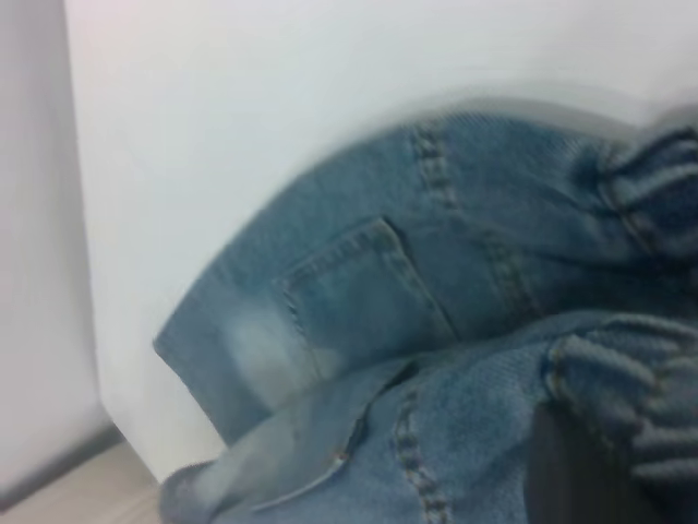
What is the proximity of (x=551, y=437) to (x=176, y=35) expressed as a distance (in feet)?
0.898

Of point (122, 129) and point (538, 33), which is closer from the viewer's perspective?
point (538, 33)

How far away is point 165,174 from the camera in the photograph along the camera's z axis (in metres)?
0.407

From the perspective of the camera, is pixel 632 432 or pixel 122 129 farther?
pixel 122 129

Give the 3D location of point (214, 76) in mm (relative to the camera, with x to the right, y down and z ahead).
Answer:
(-60, -89, 310)

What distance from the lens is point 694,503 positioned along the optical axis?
0.101 meters

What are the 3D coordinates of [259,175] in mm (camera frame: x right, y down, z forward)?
(-41, -45, 324)

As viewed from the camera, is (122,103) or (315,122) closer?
(315,122)

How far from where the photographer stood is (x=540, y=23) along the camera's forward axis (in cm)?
17.8

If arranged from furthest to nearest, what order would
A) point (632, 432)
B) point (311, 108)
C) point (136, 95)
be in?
point (136, 95), point (311, 108), point (632, 432)

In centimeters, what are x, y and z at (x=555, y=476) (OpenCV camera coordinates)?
(3.1, 3.0, 9.6)

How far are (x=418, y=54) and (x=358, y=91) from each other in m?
0.035

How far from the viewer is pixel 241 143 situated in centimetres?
32.2

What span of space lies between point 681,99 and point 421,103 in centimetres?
8.4

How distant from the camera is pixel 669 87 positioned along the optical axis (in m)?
0.162

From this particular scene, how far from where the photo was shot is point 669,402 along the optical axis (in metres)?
0.122

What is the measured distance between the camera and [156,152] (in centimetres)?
40.0

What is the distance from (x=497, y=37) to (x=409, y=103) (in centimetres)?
4.4

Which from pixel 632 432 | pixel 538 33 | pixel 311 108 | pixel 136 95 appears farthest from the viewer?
pixel 136 95

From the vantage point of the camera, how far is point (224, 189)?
1.180ft

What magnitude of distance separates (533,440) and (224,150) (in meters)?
0.262

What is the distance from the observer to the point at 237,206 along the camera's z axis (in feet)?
1.170

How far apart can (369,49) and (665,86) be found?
0.330 ft
